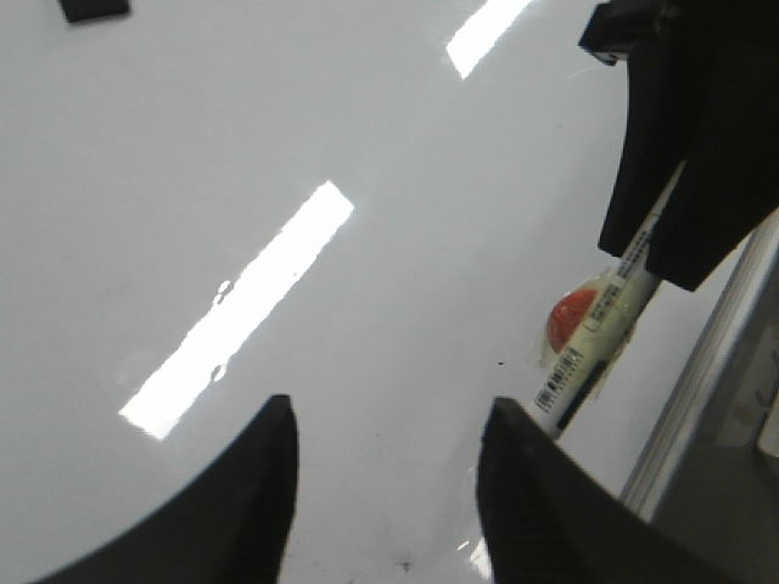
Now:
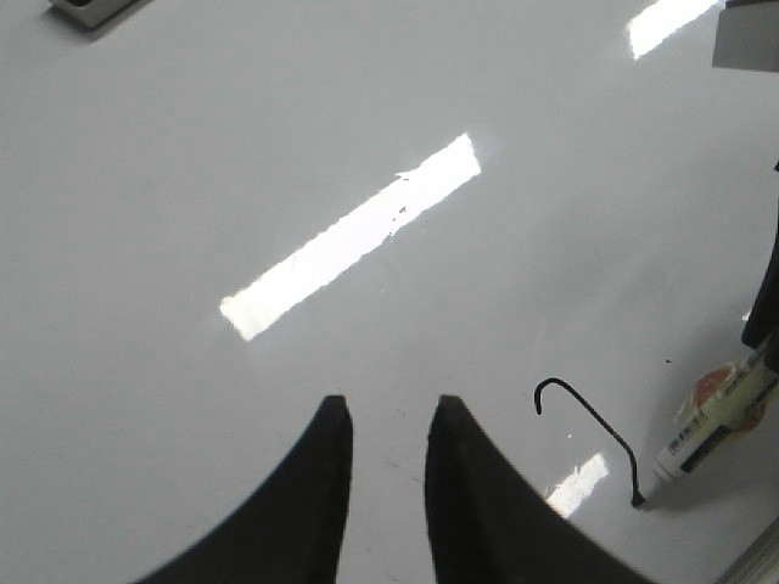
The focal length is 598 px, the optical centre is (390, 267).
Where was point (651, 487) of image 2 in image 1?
hidden
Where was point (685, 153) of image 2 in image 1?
[475, 171]
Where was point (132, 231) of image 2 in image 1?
out of view
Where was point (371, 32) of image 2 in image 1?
[158, 120]
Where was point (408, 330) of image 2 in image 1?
[249, 409]
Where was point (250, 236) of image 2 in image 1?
[62, 358]
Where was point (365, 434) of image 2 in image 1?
hidden
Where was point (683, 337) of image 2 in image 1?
[507, 341]
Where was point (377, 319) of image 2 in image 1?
[215, 407]
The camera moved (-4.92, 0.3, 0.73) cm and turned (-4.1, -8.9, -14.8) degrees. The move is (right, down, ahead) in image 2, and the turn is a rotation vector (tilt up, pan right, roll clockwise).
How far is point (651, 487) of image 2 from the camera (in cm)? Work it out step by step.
Same point in image 1: hidden, so can't triangulate
Depth by eye ≈ 29.6 cm
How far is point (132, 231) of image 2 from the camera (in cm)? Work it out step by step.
Same point in image 1: out of view, so can't triangulate
Depth by eye ≈ 35.7 cm
